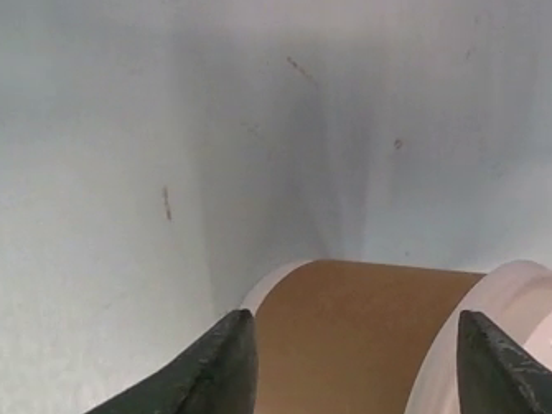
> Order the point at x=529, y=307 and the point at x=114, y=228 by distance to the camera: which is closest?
the point at x=529, y=307
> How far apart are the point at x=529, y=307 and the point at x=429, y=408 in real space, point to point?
0.039 m
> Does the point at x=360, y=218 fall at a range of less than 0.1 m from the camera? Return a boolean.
false
